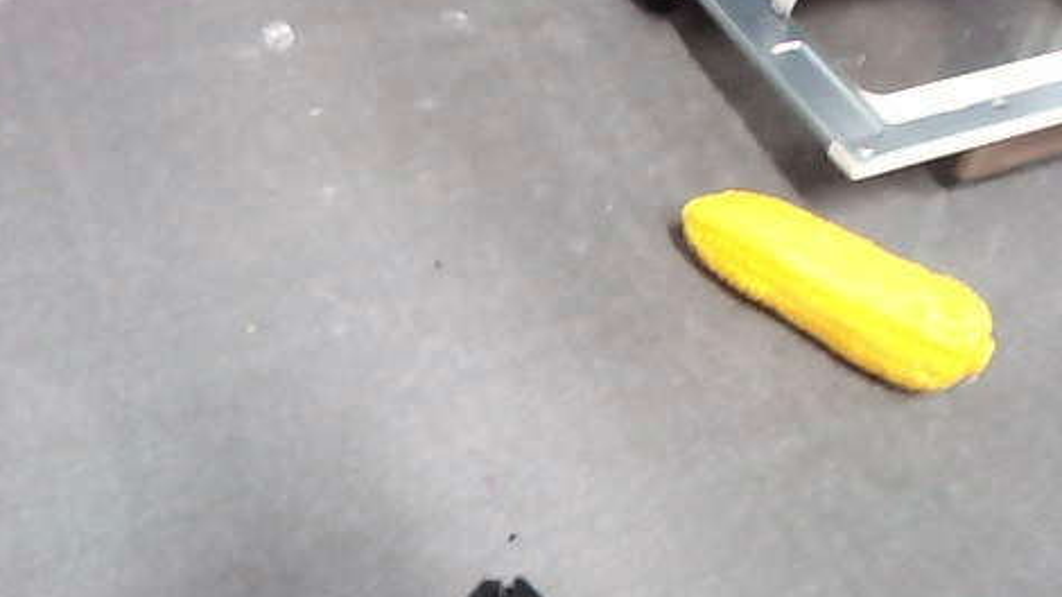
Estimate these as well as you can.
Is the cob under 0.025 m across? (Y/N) N
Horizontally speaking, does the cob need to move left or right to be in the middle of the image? left
